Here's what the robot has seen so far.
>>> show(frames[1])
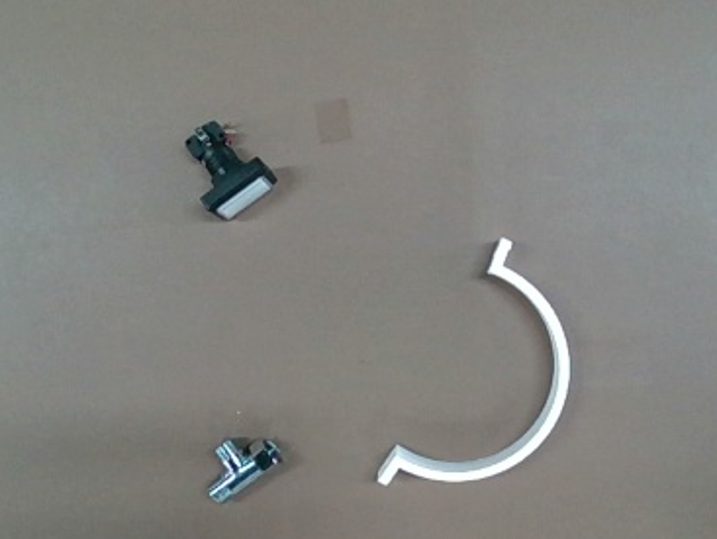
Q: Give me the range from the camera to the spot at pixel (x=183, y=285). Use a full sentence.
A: The z-distance from the camera to the spot at pixel (x=183, y=285) is 56.3 centimetres.
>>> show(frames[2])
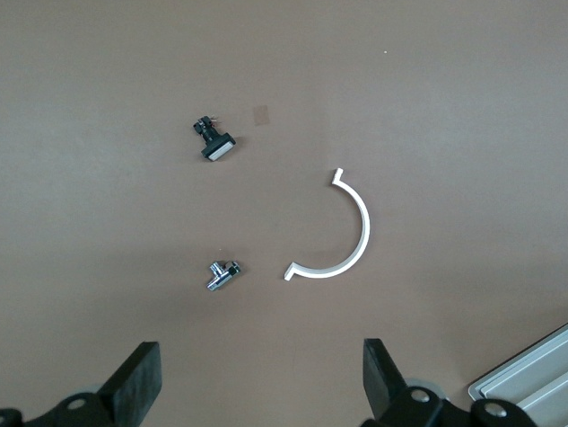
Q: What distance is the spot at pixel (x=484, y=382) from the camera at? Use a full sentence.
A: From where the picture was taken, the spot at pixel (x=484, y=382) is about 56.7 centimetres away.
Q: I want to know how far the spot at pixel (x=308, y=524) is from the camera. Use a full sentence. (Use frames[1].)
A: From the lens, the spot at pixel (x=308, y=524) is about 55.3 centimetres away.
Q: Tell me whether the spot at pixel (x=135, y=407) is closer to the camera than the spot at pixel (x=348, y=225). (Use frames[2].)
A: Yes
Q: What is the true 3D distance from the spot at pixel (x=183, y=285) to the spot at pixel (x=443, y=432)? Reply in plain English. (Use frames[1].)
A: Straight-line distance, the spot at pixel (x=183, y=285) to the spot at pixel (x=443, y=432): 22.0 centimetres.
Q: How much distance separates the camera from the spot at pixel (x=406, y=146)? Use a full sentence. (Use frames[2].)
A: The estimated depth of the spot at pixel (x=406, y=146) from the camera is 54.6 centimetres.
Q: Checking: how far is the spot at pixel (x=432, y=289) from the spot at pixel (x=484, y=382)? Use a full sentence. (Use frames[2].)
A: The estimated distance from the spot at pixel (x=484, y=382) to the spot at pixel (x=432, y=289) is 17.9 centimetres.
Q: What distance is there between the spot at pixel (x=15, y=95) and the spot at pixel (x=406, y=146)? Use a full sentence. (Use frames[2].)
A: The Euclidean distance from the spot at pixel (x=15, y=95) to the spot at pixel (x=406, y=146) measures 62.7 centimetres.
